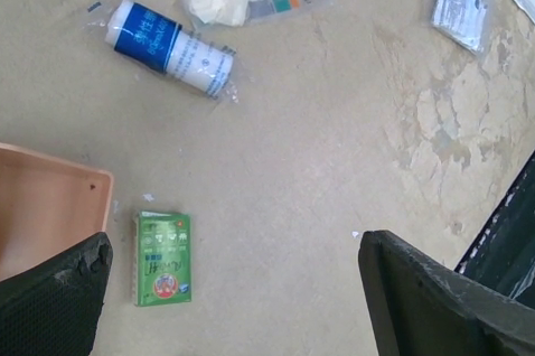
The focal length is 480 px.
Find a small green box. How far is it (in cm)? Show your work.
Location: (162, 241)
Endpoints: (162, 213), (162, 303)
Size in the image = 303 - 213 = 90 px
Actual size: about 5.7 cm
Depth = focal length * actual size / size in the image = 480 * 5.7 / 90 = 30.4 cm
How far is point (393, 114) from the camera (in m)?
0.411
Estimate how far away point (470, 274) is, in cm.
42.6
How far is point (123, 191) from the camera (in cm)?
31.4
